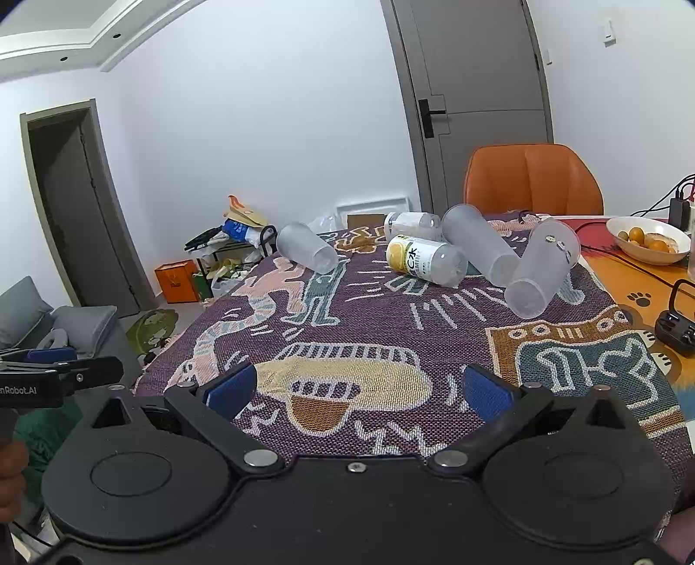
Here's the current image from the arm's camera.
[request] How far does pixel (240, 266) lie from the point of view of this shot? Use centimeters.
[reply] 207.2
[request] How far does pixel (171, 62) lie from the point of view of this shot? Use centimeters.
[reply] 167.8
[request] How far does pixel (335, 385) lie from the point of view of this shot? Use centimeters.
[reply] 33.6
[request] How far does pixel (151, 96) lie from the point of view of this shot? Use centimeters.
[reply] 181.9
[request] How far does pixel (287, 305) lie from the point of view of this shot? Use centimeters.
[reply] 52.3
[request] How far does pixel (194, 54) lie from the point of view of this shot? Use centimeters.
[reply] 164.2
